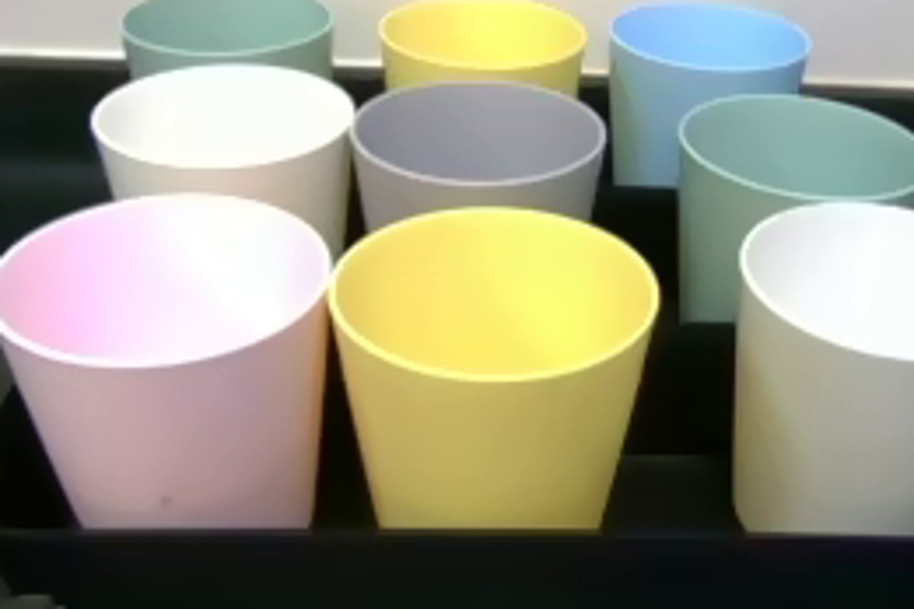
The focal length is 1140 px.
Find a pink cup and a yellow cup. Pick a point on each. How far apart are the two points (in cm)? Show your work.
Pink cup: pixel (155, 299), depth ≈ 28.1 cm
Yellow cup: pixel (492, 299), depth ≈ 29.2 cm
Difference in the image plane ≈ 8.3 cm
Depth difference = 29.2 - 28.1 = 1.1 cm
Total distance = sqrt(difference in the image plane^2 + depth difference^2) = sqrt(8.3^2 + 1.1^2) = 8.4 cm
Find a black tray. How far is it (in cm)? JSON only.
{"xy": [677, 582], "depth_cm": 27.0}
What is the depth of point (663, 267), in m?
0.404
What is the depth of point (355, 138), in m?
0.330
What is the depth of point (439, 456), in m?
0.245
